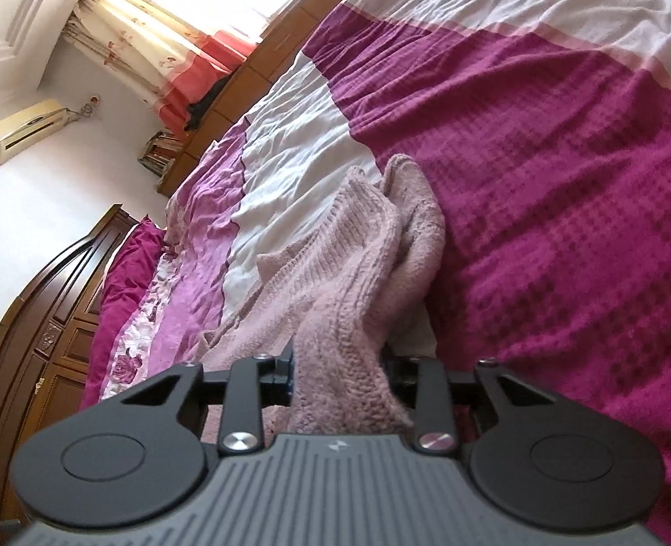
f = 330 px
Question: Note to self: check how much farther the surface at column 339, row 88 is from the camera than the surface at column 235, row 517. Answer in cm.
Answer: Looks like 47.0 centimetres.

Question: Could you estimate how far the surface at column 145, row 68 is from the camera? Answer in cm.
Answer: About 190.2 centimetres.

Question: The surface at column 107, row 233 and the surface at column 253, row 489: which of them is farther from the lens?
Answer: It's the surface at column 107, row 233.

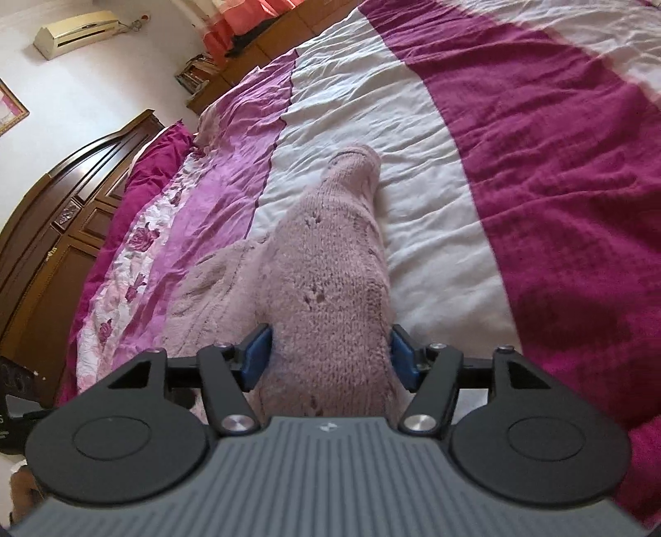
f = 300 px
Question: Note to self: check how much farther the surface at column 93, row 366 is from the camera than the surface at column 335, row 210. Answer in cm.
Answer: Looks like 39.6 centimetres.

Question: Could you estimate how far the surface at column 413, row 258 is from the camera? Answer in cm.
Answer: About 19.8 centimetres.

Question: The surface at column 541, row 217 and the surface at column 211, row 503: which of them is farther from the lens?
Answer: It's the surface at column 541, row 217.

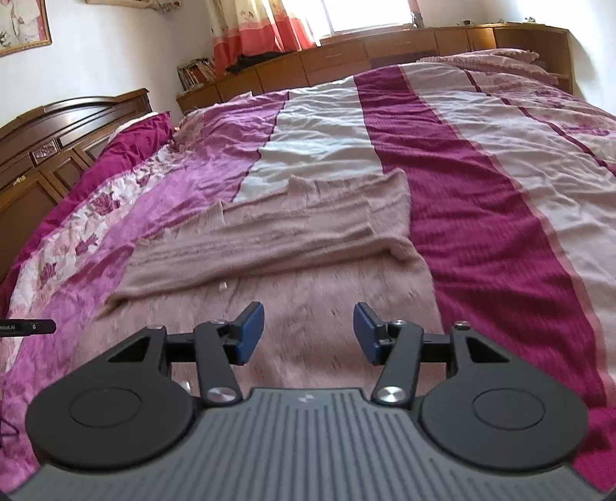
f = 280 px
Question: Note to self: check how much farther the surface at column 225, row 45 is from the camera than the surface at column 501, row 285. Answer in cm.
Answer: Looks like 196.6 centimetres.

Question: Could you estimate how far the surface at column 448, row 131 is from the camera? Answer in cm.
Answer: About 52.2 centimetres.

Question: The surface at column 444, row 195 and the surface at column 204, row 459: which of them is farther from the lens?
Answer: It's the surface at column 444, row 195.

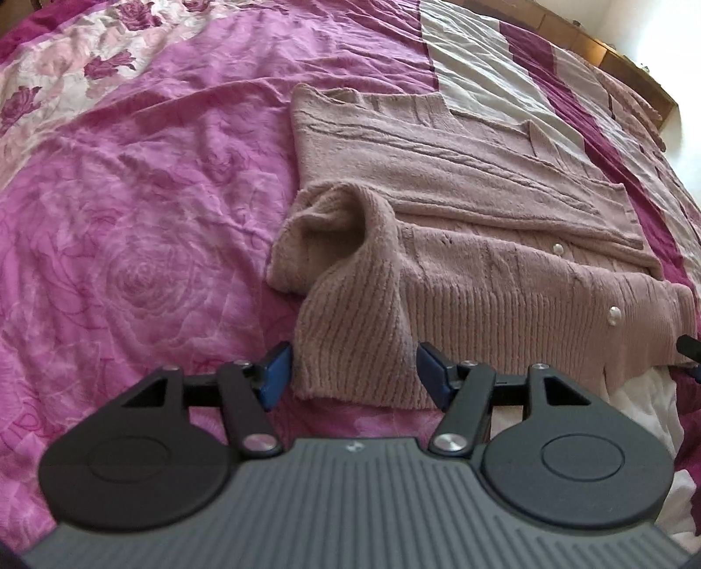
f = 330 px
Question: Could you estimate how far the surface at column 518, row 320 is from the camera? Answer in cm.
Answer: About 18.4 centimetres.

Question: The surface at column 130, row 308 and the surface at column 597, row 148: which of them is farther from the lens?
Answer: It's the surface at column 597, row 148.

